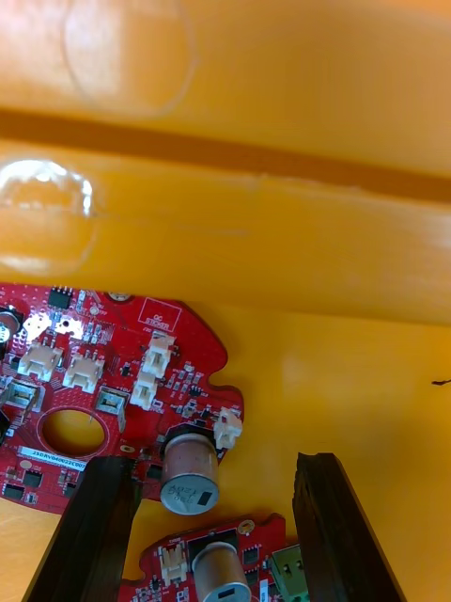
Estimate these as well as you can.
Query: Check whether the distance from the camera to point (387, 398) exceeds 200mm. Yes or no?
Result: no
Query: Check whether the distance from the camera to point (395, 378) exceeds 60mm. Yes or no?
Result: yes
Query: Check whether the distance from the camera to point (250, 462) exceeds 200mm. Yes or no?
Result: no
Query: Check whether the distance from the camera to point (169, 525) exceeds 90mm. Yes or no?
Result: yes
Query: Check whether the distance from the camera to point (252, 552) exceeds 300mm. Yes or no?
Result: no
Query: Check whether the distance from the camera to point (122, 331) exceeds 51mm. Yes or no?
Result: yes
